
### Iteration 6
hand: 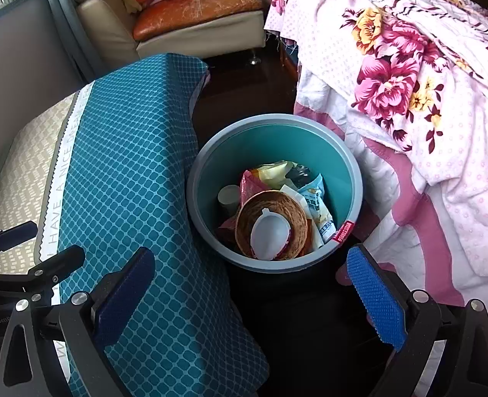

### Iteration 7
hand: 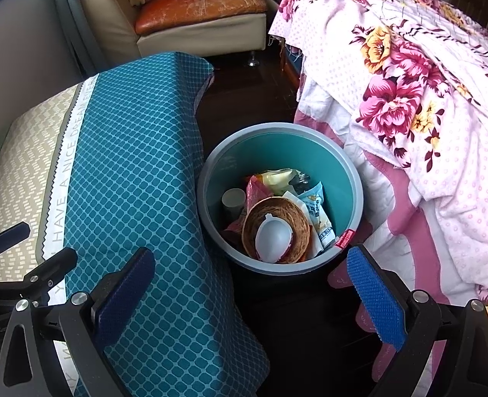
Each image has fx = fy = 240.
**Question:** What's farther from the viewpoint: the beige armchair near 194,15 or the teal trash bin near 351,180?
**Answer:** The beige armchair lies farther out.

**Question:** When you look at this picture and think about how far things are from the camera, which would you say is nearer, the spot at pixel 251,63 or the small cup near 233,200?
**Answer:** The small cup near 233,200 is closer to the camera.

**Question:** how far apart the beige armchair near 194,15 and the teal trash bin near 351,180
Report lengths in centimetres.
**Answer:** ~100.4 centimeters

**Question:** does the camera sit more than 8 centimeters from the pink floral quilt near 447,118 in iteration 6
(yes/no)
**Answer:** yes

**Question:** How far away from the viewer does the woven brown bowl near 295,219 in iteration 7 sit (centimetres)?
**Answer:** Approximately 35.6 centimeters.

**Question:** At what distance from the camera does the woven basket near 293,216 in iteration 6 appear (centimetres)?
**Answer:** I'd say 33.3 centimeters.

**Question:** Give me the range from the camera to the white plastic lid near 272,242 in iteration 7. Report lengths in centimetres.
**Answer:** It's about 34.3 centimeters away.

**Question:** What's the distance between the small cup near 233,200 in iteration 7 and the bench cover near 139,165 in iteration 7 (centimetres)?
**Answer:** Approximately 17.2 centimeters.

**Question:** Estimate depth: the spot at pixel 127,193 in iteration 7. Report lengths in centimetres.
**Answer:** Close to 26.7 centimeters.

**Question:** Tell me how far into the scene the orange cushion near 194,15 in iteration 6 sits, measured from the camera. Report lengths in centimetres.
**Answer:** It's roughly 81.3 centimeters from the lens.

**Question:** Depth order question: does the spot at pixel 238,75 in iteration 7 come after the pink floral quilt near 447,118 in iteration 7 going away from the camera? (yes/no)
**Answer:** yes

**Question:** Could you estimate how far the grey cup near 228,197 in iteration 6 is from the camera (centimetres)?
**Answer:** Estimated at 39.0 centimeters.

